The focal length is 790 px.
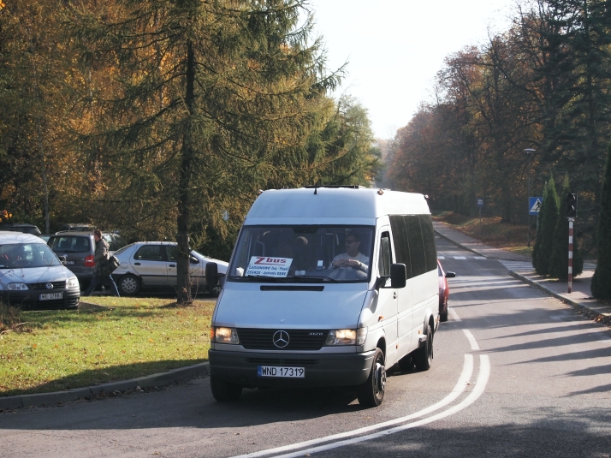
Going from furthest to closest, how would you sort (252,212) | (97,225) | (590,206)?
(590,206), (97,225), (252,212)

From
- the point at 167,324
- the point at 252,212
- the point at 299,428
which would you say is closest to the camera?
the point at 299,428

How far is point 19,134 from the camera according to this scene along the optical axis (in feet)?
114

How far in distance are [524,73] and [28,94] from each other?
119 ft

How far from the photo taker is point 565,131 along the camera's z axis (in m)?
48.0

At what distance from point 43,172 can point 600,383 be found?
2800cm

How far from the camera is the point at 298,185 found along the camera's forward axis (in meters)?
21.6

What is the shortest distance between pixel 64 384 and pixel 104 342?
3224 millimetres

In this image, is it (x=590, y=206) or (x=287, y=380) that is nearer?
(x=287, y=380)

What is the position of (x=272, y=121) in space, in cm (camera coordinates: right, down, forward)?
(-79, -258, 1899)

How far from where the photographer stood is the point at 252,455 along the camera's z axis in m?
6.80

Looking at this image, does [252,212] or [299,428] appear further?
[252,212]

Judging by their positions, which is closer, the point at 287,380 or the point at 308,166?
the point at 287,380

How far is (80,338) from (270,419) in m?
5.99

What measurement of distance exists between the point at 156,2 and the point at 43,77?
1722 cm

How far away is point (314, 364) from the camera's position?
8.57 m

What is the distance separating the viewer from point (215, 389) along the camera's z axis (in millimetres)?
9328

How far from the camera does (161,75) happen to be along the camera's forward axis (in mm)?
18822

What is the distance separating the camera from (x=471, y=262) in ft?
146

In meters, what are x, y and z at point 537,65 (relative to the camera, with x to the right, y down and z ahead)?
(16.30, -11.47, 55.38)

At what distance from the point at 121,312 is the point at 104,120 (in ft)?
14.9

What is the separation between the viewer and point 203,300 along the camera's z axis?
23255 mm

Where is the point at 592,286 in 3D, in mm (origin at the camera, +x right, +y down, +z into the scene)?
(8469, 1691, 23290)
